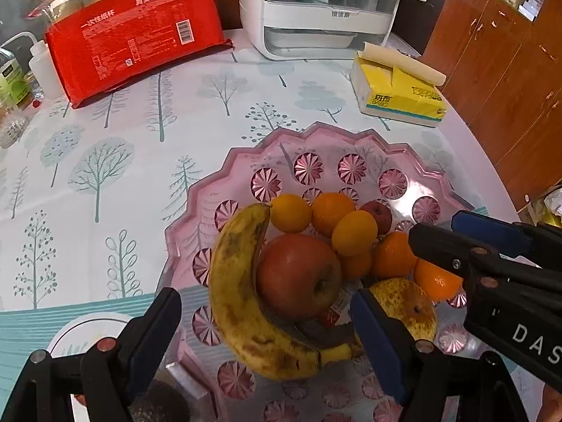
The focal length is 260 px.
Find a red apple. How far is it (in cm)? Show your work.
Position in the image: (298, 271)
Opposite edges: (299, 233), (299, 319)
Apparent size = 319 − 233 = 86 px
Real size ≈ 6.1 cm
Distance from the camera = focal length × real size / apparent size = 260 × 6.1 / 86 = 18.4 cm
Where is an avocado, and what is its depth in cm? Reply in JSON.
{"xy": [158, 421], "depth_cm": 13.2}
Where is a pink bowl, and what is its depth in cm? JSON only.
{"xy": [350, 139], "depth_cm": 22.0}
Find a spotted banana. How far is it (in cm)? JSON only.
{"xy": [234, 297], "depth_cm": 16.1}
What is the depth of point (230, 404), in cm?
13.4
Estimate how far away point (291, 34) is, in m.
0.333
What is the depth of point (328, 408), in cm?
15.4
